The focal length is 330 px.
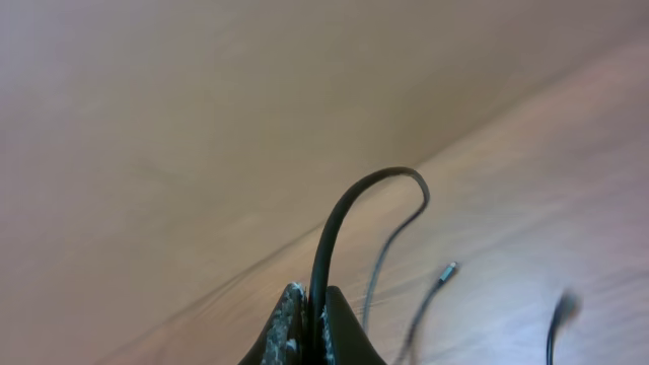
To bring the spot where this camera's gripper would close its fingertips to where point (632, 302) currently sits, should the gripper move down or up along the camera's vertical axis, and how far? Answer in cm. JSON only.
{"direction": "down", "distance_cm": 8.6}

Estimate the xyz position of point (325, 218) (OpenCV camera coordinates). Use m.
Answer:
(0.006, 0.066, 0.584)

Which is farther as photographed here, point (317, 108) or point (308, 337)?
point (317, 108)

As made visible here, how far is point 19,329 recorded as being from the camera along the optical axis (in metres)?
0.662

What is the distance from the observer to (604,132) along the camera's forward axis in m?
0.408

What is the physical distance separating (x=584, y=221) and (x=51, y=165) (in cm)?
63.8

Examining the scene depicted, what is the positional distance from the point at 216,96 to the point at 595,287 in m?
0.461

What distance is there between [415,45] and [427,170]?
219mm

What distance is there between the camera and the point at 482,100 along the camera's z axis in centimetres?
45.5

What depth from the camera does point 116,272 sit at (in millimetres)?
587

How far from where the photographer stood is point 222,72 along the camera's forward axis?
354 mm

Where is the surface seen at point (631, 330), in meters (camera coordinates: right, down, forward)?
(0.300, 0.144, 0.317)

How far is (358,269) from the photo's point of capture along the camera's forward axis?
523 millimetres

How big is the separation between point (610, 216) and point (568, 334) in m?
0.140

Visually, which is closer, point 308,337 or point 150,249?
point 308,337

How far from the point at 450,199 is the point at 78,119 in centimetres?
48.6

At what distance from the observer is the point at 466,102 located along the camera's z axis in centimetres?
45.3

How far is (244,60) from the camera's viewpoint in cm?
34.9

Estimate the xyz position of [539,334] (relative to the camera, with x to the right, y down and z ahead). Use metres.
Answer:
(0.237, 0.166, 0.354)

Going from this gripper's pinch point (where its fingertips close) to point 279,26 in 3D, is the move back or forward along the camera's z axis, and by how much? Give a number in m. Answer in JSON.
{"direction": "forward", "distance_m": 0.236}

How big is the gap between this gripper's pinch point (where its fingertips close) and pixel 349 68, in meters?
0.331

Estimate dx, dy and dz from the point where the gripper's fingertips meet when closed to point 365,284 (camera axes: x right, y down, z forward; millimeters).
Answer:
(68, 123, 408)

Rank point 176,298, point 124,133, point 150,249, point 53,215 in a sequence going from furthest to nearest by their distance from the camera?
point 176,298 > point 150,249 > point 53,215 > point 124,133

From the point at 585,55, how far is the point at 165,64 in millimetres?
522

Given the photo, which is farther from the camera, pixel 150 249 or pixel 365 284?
pixel 150 249

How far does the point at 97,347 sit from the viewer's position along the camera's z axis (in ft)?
2.588

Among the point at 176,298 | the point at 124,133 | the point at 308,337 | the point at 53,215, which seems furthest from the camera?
the point at 176,298
